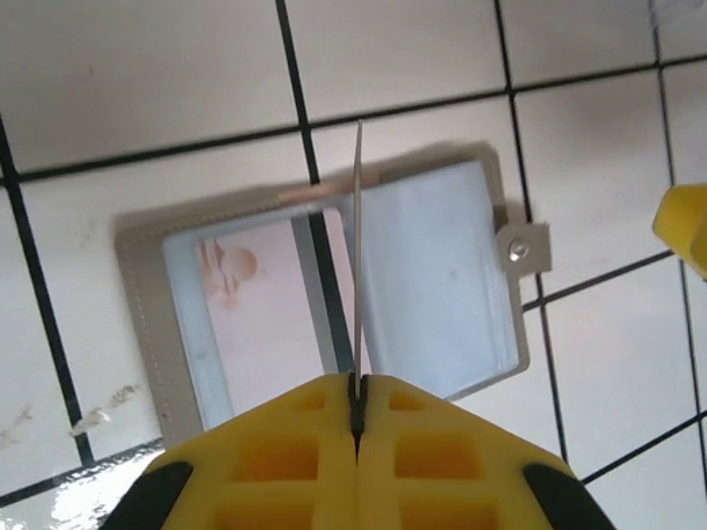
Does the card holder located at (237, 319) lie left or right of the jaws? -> Left
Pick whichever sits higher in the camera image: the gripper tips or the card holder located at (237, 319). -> The card holder located at (237, 319)
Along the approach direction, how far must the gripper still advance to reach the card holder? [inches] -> 3.3 in
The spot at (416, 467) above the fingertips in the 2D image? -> No
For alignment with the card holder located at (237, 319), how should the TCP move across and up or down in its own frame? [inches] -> Left: 1.7 in, then down: 1.9 in
